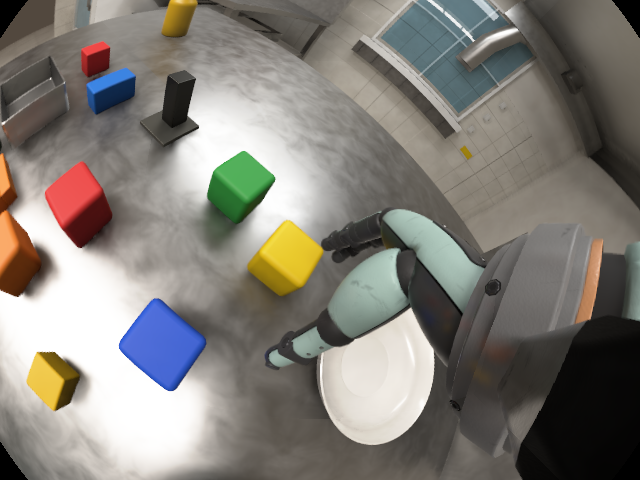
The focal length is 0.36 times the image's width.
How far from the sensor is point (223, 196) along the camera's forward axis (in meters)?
0.268

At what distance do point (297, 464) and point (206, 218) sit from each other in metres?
0.363

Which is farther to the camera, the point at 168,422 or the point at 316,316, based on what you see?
the point at 316,316

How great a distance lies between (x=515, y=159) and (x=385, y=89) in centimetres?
210.0

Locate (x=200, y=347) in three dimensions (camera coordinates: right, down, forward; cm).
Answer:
(-10.5, 9.5, 16.6)

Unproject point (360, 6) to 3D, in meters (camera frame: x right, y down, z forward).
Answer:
(0.522, -3.007, 1.791)

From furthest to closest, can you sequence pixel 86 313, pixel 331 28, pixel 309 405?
pixel 331 28, pixel 309 405, pixel 86 313

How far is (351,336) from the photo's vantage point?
0.084m

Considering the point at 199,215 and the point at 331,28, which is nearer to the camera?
the point at 199,215

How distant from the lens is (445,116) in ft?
7.540

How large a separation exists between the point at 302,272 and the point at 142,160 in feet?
0.950

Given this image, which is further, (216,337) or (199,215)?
(199,215)

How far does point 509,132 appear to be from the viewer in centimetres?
206.4

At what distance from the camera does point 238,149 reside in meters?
0.360

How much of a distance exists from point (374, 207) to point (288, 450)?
48.8 cm

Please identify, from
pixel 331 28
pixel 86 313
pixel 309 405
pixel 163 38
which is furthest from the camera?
pixel 331 28

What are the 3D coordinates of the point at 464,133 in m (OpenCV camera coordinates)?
(1.967, -1.450, 2.432)

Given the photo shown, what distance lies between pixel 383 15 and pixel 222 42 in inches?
109.48

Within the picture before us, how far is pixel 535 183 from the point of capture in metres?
2.177

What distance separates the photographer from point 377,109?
2.786 metres

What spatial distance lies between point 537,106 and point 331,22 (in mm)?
2786

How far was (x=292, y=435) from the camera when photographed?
0.716 ft

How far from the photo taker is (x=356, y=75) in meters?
2.550
